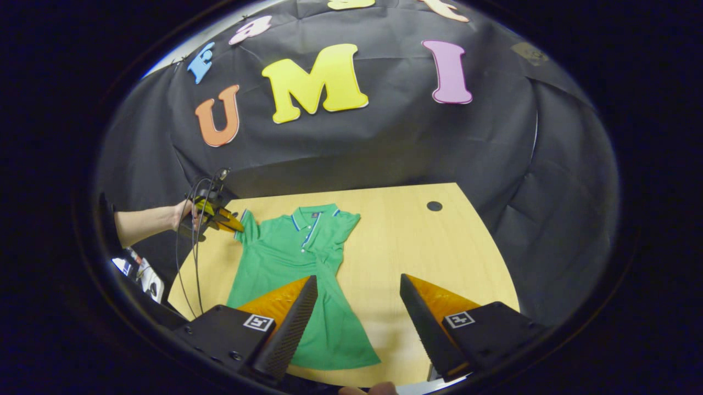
<question>The point at (x=425, y=307): less than 20cm from camera? Answer yes or no.</question>
<answer>Yes.</answer>
<question>What's the range from the camera to the wooden table at (x=417, y=247)? No need to be exact.</question>
<answer>43cm.</answer>
<question>Compared with the point at (x=429, y=104), is the point at (x=330, y=188) farther from the camera? Answer yes or no.</question>
<answer>Yes.</answer>
<question>How far into the scene is the point at (x=270, y=257), counting from the camera? No need to be exact.</question>
<answer>45cm.</answer>
<question>how far away is the green polo shirt at (x=291, y=258) from the camera in this shot
No need to be exact.</question>
<answer>45cm.</answer>
